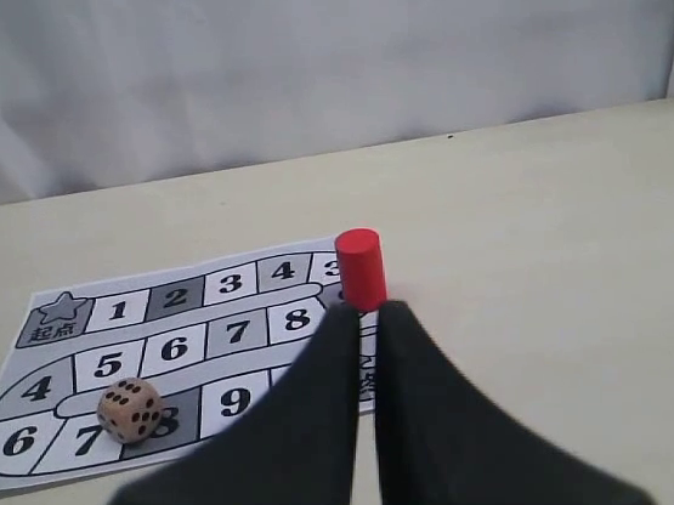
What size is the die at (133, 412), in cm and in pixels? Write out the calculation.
Actual size ≈ 4.0 cm
Endpoints: (108, 387), (153, 432)
Size in pixels = √((153 - 108)² + (432 - 387)²) = 64 px
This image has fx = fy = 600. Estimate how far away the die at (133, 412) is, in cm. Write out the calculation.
Depth = focal length × actual size / size in pixels = 600 × 4.0 / 64 = 37.5 cm
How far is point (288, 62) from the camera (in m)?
0.673
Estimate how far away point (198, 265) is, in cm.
54.2
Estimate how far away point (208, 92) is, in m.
0.683
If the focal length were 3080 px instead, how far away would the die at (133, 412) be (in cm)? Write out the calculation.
Depth = focal length × actual size / size in pixels = 3080 × 4.0 / 64 = 192.5 cm
